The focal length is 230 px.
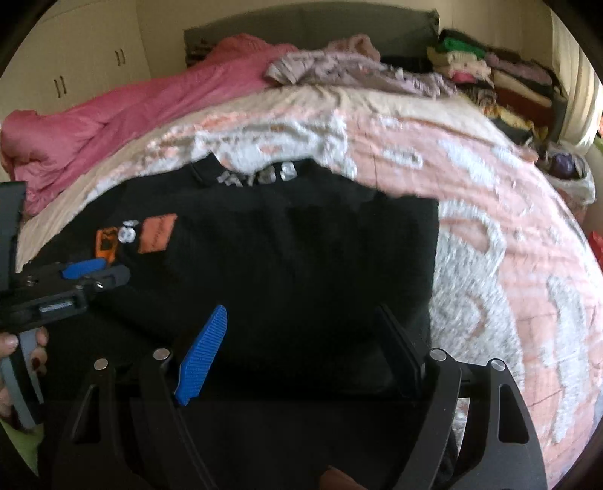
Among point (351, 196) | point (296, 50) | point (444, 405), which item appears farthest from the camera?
point (296, 50)

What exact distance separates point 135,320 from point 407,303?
0.188 metres

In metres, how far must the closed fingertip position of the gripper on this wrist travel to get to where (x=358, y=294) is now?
0.040

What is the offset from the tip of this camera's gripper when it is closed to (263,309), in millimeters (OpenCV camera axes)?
(-25, 3, 15)

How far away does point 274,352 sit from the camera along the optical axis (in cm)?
12.4

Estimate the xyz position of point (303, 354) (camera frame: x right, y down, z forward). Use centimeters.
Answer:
(0.2, 6.1, 12.3)

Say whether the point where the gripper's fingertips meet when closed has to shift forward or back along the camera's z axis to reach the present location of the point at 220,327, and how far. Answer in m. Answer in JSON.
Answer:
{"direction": "back", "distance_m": 0.024}

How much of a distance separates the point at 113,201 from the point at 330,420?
347 mm

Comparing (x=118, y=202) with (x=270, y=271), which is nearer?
(x=270, y=271)

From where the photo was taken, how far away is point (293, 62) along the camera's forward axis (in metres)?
0.655

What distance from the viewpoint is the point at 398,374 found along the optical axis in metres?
0.077

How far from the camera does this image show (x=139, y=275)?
0.167 m

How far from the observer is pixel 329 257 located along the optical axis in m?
0.167

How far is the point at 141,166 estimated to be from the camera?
35.5 cm

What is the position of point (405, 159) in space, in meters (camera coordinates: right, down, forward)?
(0.146, -0.123, 0.281)

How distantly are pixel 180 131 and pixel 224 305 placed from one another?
1.640ft

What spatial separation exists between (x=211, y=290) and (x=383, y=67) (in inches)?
37.61

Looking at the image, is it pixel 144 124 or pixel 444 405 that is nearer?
pixel 444 405

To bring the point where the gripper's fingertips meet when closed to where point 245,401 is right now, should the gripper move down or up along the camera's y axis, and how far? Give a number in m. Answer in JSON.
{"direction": "down", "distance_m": 0.051}

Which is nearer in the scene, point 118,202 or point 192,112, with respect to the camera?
point 118,202

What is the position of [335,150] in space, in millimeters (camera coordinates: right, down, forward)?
(48, -133, 294)

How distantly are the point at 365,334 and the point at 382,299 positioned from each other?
2.5 centimetres

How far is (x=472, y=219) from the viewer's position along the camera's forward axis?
7.62 inches

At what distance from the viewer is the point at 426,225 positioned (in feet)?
0.533

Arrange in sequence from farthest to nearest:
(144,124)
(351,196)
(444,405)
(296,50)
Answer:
(296,50)
(144,124)
(351,196)
(444,405)

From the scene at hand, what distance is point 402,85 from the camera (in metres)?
0.565

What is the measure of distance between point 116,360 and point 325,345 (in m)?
0.156
